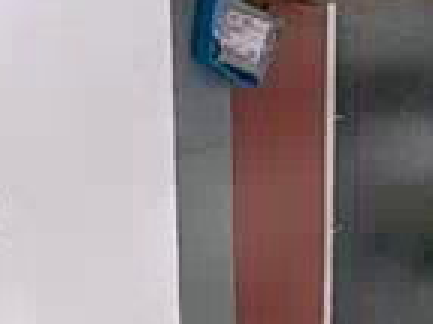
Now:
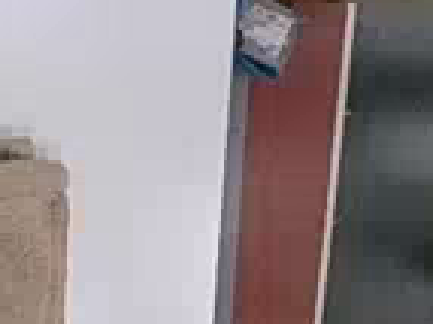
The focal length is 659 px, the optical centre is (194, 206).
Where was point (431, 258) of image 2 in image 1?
out of view
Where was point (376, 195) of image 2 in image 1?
[375, 198]
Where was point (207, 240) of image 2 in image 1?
[161, 276]
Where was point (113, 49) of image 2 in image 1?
out of view
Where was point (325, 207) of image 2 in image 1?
[323, 215]
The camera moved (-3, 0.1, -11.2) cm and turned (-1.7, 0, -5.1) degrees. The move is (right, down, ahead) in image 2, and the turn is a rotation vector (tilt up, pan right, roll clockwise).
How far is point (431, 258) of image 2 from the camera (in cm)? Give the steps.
In image 1: out of view, so can't triangulate
Depth by eye ≈ 529.9 cm
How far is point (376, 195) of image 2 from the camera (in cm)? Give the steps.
In image 1: (375, 198)
Lens distortion: small
Corrected for the turn = (375, 198) rotated by (1.7, 0, 5.1) degrees = (376, 195)
Parallax in x = 376 - 376 = 0 px, too small to triangulate
Depth by eye ≈ 371.7 cm
